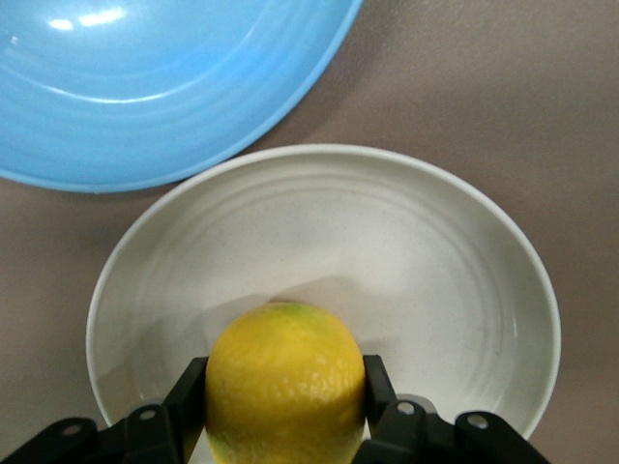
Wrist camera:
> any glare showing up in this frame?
Yes, there are bright reflections on the dish at the top left.
> Tell me how far into the scene point (x=381, y=176) sits, measured from the camera.
approximately 5.9 inches
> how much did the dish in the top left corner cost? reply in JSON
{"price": null, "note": "can't tell the price from a photo"}
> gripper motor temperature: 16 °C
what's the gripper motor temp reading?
The gripper motor temperature reads 16 °C.
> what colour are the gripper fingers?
The gripper fingers are black.
